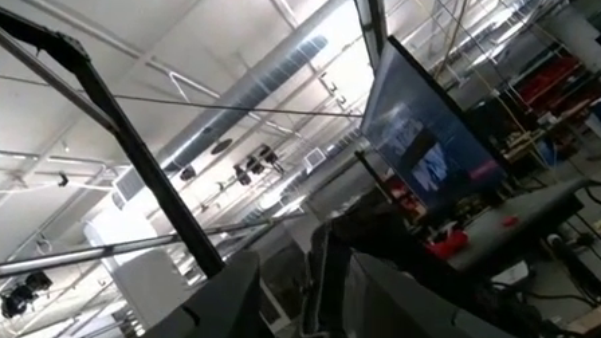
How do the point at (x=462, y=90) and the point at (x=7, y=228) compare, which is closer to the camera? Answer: point at (x=7, y=228)
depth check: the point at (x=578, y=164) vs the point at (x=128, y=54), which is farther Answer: point at (x=578, y=164)
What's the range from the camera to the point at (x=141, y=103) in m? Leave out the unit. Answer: 3.66
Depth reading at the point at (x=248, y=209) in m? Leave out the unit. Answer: 5.57
